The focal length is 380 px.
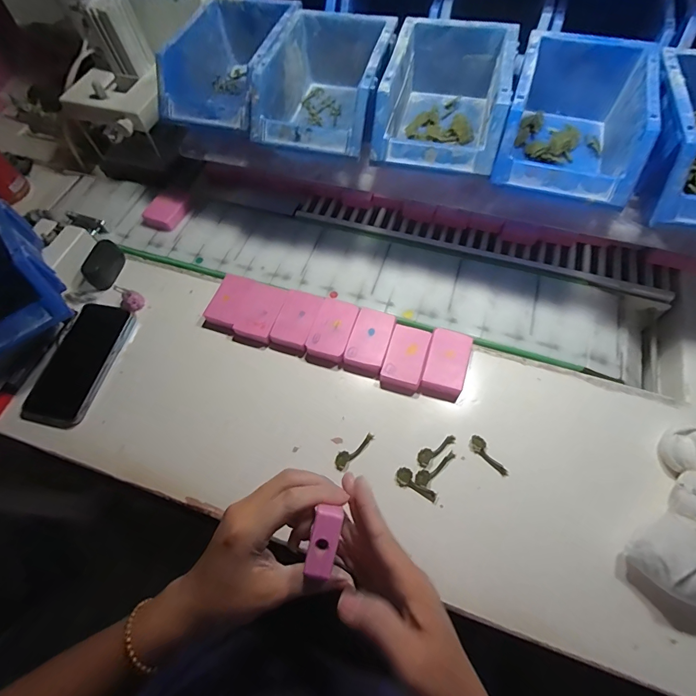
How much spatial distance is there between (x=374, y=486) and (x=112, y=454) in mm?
277

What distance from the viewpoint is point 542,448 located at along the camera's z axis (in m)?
0.391

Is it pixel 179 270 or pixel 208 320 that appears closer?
pixel 208 320

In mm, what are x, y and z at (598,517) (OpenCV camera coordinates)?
(236, 159, 355)

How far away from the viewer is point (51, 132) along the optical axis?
0.696m

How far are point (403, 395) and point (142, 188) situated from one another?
1.643ft

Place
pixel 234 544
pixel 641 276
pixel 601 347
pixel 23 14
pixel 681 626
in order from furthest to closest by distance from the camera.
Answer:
pixel 23 14, pixel 641 276, pixel 601 347, pixel 681 626, pixel 234 544

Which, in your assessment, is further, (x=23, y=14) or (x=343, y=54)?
(x=23, y=14)

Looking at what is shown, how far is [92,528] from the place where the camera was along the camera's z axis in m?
0.919

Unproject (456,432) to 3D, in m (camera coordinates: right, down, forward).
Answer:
(0.112, 0.088, 0.391)

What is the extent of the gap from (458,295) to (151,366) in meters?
0.377

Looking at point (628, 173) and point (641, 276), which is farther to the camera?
point (641, 276)

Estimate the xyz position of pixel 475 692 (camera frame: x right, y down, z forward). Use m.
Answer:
(0.080, 0.218, 0.240)

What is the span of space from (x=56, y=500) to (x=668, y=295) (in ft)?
3.796

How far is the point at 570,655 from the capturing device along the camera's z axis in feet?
1.028

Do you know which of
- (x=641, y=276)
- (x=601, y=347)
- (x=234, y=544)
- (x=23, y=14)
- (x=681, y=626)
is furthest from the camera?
(x=23, y=14)

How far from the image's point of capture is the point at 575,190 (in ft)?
1.156

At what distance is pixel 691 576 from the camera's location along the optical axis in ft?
0.967

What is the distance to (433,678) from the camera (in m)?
0.224

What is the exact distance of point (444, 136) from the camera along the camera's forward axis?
0.432m

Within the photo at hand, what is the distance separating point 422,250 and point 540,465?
0.292 m

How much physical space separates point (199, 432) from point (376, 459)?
0.196m

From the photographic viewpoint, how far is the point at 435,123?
43.8 centimetres
